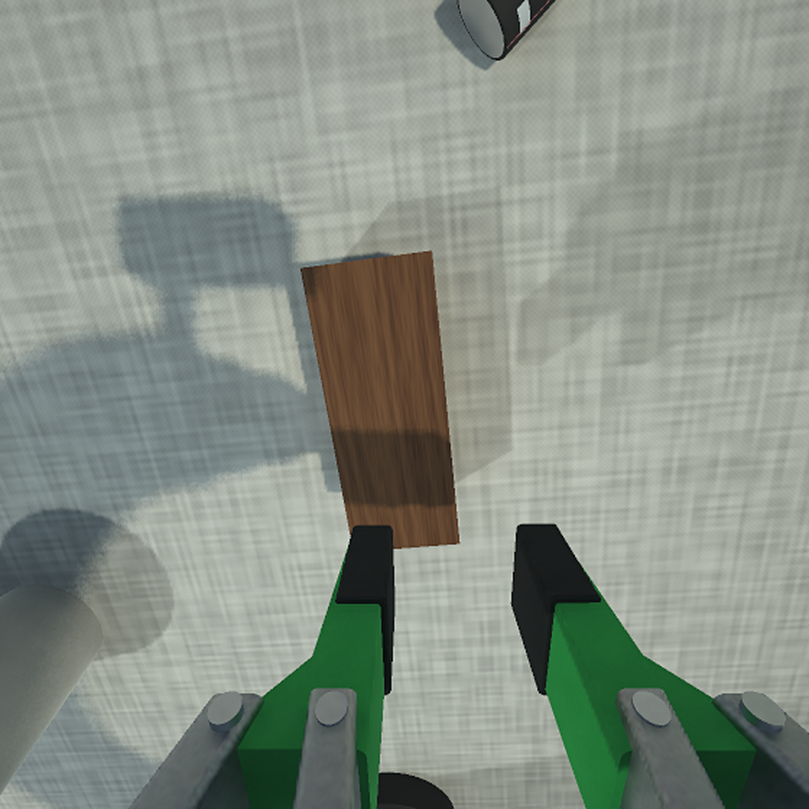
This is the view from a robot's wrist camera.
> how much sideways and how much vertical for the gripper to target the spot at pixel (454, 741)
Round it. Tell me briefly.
Jog 2 cm right and 22 cm down.
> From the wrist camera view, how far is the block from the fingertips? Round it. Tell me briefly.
About 6 cm straight-line.
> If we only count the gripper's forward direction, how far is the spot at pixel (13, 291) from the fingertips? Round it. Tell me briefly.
10 cm or so.
